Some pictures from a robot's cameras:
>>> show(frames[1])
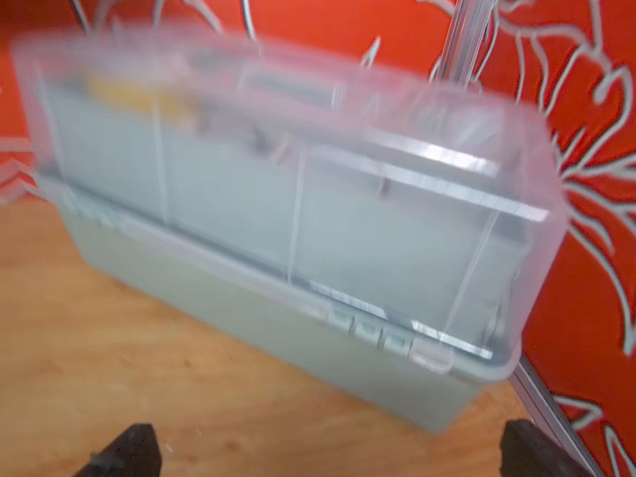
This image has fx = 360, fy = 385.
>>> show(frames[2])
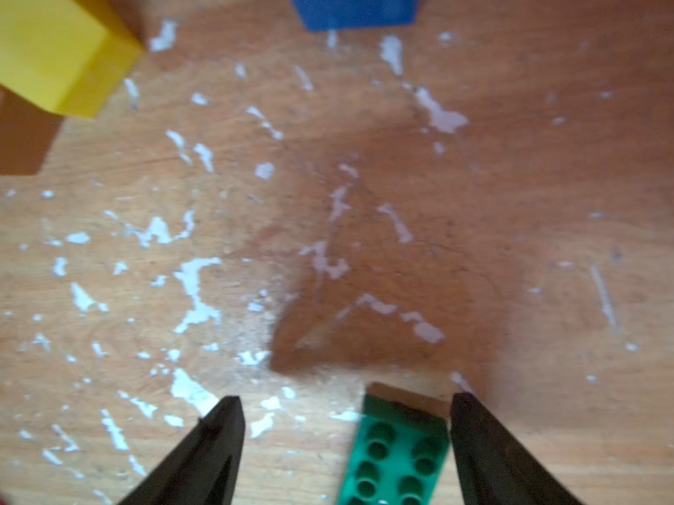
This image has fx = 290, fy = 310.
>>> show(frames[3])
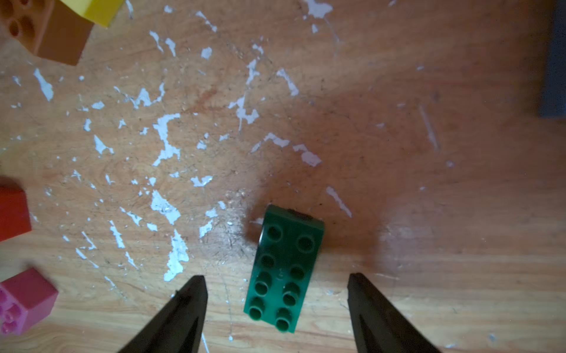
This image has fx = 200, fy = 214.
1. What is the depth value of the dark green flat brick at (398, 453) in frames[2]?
10.0 cm
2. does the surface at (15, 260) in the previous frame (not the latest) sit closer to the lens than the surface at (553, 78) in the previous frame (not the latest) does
No
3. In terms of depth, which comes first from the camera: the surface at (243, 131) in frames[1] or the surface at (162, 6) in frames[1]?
The surface at (243, 131) in frames[1]
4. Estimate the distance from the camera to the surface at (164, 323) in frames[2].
11.7 cm
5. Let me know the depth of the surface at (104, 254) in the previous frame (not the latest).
11.5 cm
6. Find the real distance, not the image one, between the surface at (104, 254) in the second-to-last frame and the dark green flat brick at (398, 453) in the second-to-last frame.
13.0 cm
